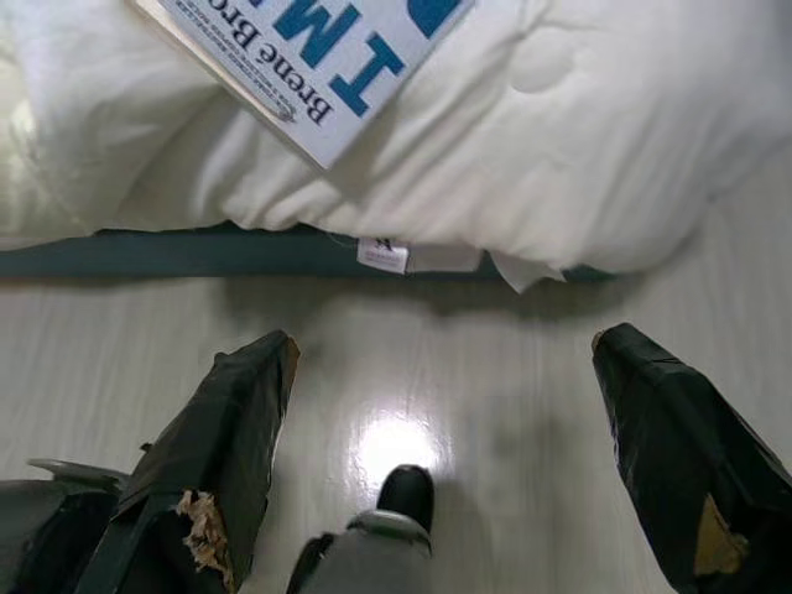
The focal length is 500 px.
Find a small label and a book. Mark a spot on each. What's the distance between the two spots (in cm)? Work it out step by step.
Small label: pixel (384, 254), depth ≈ 38.5 cm
Book: pixel (314, 67), depth ≈ 25.9 cm
Difference across the image ≈ 9.4 cm
Depth difference = 38.5 - 25.9 = 12.6 cm
Straight-line distance = √(difference across the image² + depth difference²) = √(9.4² + 12.6²) = 15.7 cm
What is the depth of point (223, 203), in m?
0.33
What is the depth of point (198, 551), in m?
0.06
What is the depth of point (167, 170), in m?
0.31
